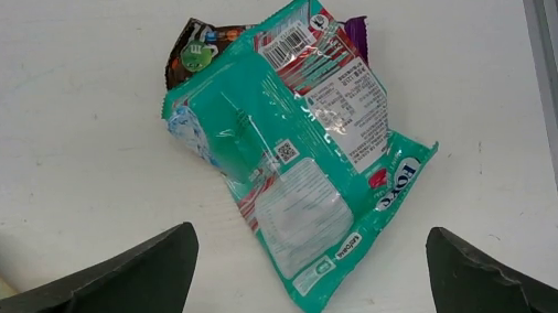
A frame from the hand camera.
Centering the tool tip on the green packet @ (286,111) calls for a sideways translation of 2.1 cm left.
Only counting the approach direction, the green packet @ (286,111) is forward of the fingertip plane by 12.1 cm.
